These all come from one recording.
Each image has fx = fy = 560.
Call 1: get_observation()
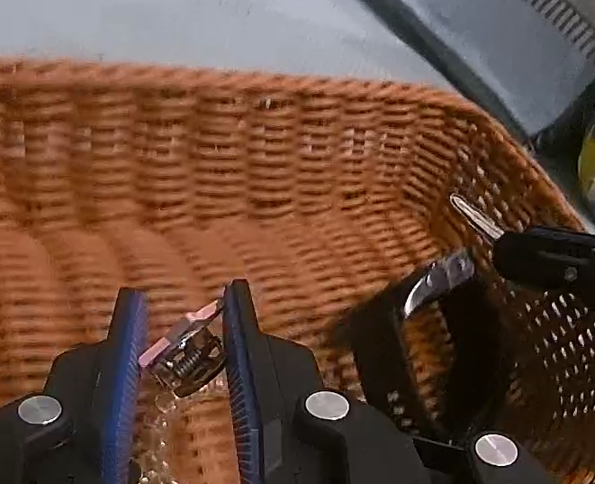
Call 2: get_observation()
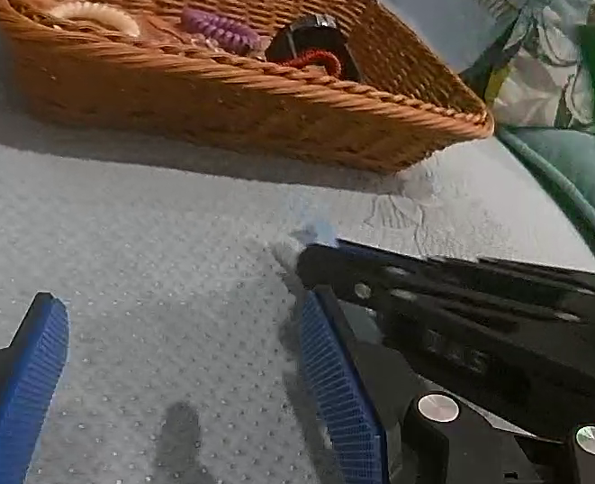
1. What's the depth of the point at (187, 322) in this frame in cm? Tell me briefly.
Looks like 19.4 centimeters.
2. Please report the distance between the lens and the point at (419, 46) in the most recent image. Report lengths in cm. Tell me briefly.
I'd say 37.1 centimeters.
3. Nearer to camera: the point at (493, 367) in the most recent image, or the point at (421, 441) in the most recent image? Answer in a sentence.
The point at (421, 441) in the most recent image is closer to the camera.
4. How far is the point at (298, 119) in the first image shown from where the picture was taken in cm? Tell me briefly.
It's 22.8 centimeters away.
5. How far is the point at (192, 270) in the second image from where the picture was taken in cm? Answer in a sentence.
The point at (192, 270) in the second image sits about 21.5 centimeters away.
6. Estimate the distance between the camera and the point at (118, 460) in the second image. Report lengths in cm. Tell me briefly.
Roughly 14.6 centimeters.
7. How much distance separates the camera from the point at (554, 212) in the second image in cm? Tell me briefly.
That's 50.1 centimeters.
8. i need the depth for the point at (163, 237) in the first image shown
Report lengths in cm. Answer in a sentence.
The camera is 21.2 centimeters from the point at (163, 237) in the first image shown.
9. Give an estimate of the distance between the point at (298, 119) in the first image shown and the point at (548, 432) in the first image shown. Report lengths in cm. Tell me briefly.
Around 16.9 centimeters, point to point.
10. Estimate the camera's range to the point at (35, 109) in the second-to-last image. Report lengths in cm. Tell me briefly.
Approximately 17.0 centimeters.
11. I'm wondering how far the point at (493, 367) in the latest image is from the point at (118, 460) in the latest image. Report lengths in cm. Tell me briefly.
I get 10.5 centimeters.
